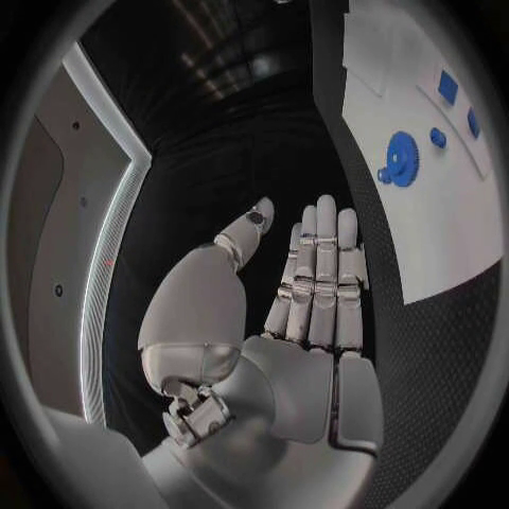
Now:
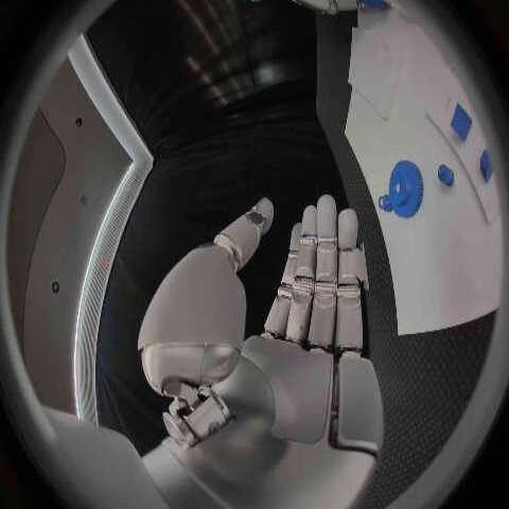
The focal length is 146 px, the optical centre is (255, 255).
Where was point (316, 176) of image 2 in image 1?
[315, 163]
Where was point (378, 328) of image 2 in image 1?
[383, 303]
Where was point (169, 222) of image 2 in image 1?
[169, 217]
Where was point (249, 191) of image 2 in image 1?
[249, 181]
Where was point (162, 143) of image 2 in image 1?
[160, 141]
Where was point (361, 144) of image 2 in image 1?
[358, 124]
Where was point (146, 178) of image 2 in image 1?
[145, 177]
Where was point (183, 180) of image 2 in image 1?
[183, 176]
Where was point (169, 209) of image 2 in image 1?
[169, 205]
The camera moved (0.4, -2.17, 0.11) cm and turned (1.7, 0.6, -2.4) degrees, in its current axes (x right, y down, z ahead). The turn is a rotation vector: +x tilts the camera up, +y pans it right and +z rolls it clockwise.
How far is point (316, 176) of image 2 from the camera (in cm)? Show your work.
In image 1: (315, 163)
Lens distortion: too large to triangulate
Estimated depth ≈ 73.8 cm
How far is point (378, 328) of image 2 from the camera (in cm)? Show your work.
In image 1: (383, 303)
Lens distortion: too large to triangulate
Estimated depth ≈ 20.0 cm
